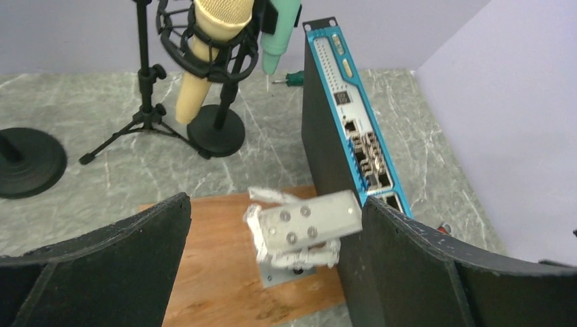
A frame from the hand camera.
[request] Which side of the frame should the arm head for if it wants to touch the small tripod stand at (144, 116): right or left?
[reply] left
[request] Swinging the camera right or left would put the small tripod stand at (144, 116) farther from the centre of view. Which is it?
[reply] right
